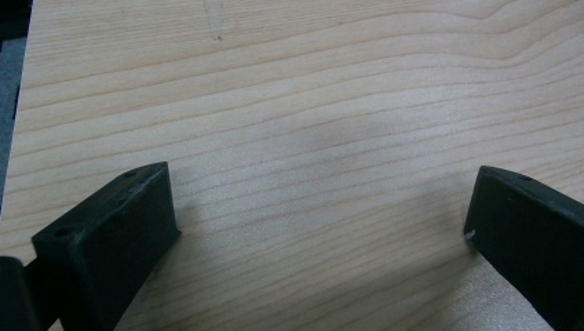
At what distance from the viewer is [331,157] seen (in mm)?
103

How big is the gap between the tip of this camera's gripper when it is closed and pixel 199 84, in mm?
61

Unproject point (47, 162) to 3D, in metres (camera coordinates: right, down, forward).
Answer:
(-0.086, -0.001, 0.105)

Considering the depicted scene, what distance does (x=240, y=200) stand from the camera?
0.320ft

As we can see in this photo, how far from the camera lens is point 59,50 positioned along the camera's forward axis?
0.13 meters

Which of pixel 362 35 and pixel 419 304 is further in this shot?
pixel 362 35

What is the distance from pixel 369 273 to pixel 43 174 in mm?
113

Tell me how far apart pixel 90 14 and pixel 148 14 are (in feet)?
0.09

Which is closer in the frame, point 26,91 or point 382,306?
point 382,306

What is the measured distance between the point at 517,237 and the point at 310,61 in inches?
3.62

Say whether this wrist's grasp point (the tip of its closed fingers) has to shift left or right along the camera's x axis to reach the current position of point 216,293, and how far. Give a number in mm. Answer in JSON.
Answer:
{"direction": "left", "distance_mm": 31}

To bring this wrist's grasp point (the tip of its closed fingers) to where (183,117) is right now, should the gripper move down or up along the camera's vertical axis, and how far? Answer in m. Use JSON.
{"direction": "up", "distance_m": 0.025}

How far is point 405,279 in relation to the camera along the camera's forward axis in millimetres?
85

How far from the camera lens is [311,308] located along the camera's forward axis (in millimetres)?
82

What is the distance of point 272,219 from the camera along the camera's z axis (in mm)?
94

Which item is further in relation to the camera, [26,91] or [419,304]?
[26,91]

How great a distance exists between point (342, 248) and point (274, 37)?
0.300 feet

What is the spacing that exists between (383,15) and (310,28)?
34 millimetres

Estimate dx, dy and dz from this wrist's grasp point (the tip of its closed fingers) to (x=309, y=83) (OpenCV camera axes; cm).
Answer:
(-0.3, -4.0, 0.5)

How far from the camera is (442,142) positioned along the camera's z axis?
4.15 inches

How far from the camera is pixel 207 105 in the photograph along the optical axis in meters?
0.11

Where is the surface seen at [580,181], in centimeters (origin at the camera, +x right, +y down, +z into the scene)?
(9.3, 0.5, 9.6)

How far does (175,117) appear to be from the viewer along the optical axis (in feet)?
0.37

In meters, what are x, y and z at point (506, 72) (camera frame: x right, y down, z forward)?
(0.086, -0.037, 0.119)
